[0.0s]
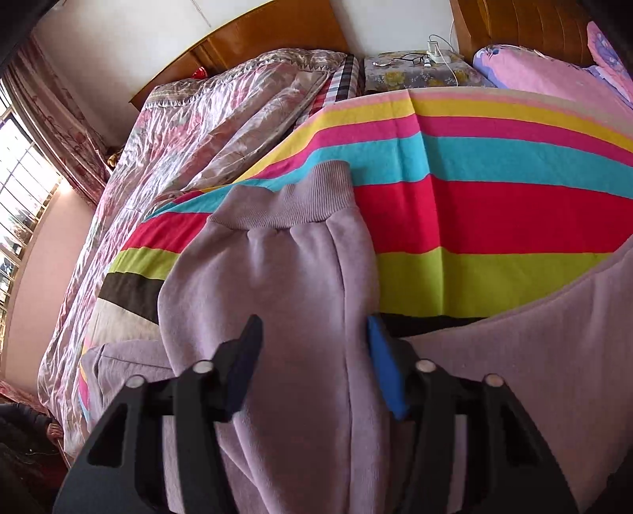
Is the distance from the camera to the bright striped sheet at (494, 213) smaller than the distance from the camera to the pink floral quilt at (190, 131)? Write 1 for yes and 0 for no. 1
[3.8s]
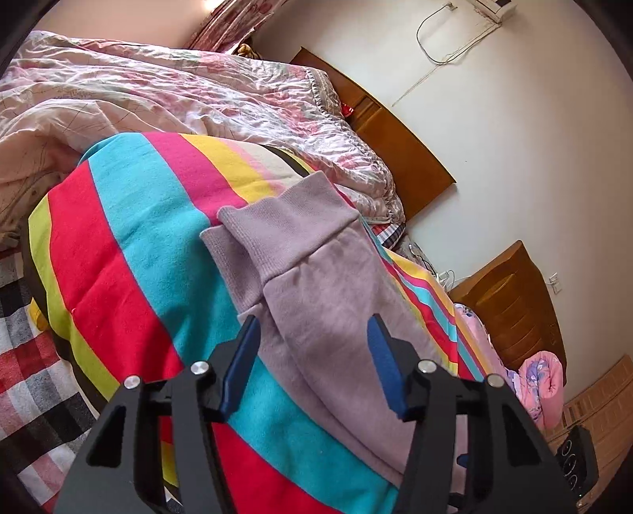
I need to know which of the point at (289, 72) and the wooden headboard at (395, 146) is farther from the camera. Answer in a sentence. The wooden headboard at (395, 146) is the farther one.
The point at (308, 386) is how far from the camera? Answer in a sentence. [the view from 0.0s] It's about 10.8 cm away.
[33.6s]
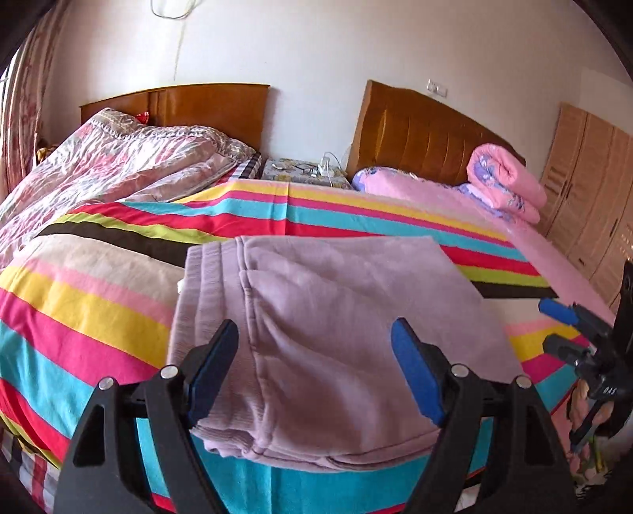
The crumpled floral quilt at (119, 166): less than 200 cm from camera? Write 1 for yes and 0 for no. 1
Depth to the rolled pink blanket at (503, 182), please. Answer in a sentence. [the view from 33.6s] It's 118.3 cm away.
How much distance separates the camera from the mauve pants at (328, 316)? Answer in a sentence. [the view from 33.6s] Its depth is about 18.4 cm.
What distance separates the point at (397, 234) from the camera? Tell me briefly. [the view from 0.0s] Roughly 15.7 cm from the viewpoint.
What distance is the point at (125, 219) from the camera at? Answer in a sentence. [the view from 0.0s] I'd say 75.6 cm.
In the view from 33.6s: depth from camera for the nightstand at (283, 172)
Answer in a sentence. The nightstand at (283, 172) sits about 128.2 cm away.
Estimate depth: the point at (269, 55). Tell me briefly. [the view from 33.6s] 109.9 cm from the camera.
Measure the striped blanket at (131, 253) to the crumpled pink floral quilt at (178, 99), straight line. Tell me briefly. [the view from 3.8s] Around 46.1 cm.
